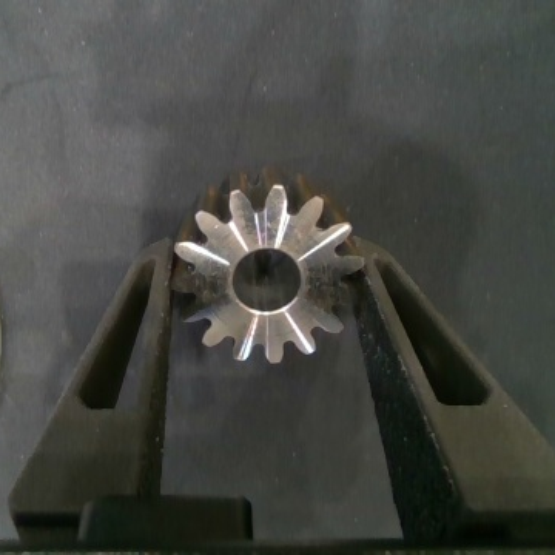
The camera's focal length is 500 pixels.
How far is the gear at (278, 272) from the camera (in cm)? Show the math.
Real size ≈ 3.6 cm
Endpoints: (200, 285), (361, 259)
Size in pixels = √((361 − 200)² + (285 − 259)²) = 163 px
Distance = focal length × real size ÷ size in pixels = 500 × 3.6 ÷ 163 = 11.0 cm
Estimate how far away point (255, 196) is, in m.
0.113
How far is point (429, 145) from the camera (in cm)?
11.9
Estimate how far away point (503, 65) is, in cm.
11.2
